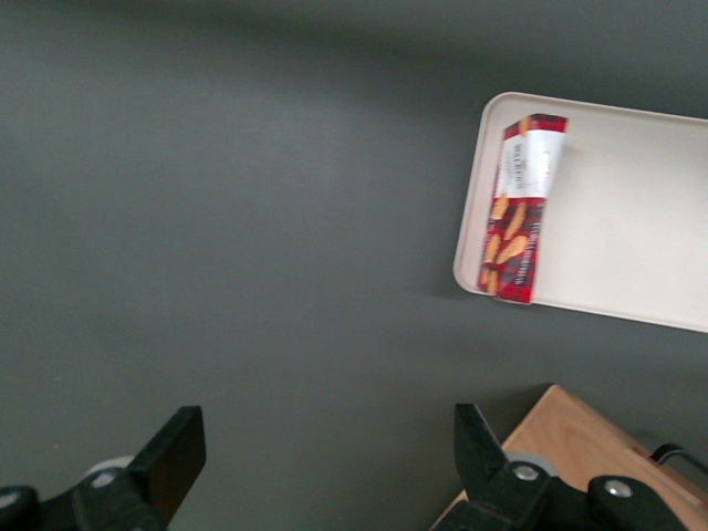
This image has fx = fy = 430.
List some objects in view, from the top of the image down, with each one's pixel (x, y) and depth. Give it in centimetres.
- red snack bar: [531, 147], 46.5 cm
- white plastic tray: [625, 226], 56.1 cm
- wooden block: [581, 445], 47.4 cm

